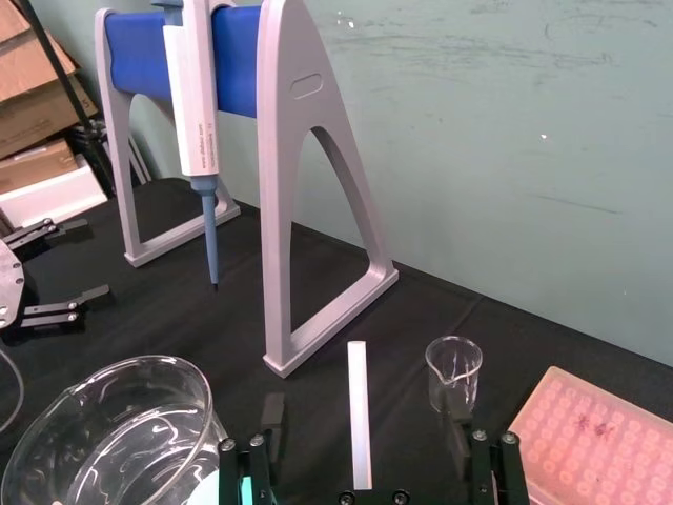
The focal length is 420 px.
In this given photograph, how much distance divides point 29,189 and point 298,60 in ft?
5.047

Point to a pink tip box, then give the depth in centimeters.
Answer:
(595, 447), 22.8 centimeters

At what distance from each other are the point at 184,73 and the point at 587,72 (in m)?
0.443

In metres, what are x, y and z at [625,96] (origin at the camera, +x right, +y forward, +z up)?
(0.319, 0.460, 0.183)

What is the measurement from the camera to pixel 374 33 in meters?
0.625

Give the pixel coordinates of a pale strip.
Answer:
(360, 421)

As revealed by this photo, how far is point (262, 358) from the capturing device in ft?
1.242

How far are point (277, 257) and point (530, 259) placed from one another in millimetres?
491

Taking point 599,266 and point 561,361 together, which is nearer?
point 561,361

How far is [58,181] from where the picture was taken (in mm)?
1415

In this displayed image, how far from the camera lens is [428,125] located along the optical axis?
0.648 m

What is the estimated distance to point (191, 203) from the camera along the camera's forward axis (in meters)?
0.650

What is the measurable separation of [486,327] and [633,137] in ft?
1.010

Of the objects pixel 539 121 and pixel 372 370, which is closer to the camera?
pixel 372 370

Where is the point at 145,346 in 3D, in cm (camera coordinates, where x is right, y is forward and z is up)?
(-19.4, 41.1, -8.7)

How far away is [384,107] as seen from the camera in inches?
27.04

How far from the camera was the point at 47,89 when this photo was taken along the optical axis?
1.387m

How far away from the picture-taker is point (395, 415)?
12.54 inches

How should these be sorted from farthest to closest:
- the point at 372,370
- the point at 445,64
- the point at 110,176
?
1. the point at 110,176
2. the point at 445,64
3. the point at 372,370
